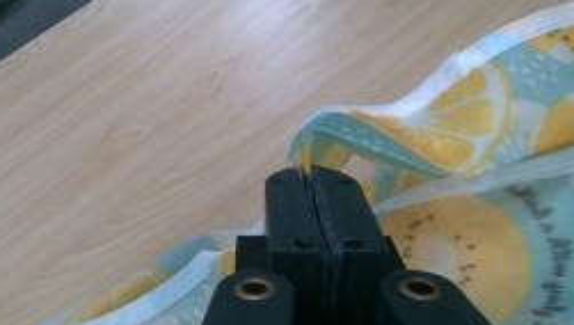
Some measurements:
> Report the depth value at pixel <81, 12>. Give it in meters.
roughly 0.465 m
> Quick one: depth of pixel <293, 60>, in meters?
roughly 0.373 m
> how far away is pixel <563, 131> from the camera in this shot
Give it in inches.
roughly 5.7 in
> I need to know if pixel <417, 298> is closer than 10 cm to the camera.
yes
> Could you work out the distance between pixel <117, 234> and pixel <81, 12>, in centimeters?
roughly 26.3 cm
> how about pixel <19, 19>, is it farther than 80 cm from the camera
yes
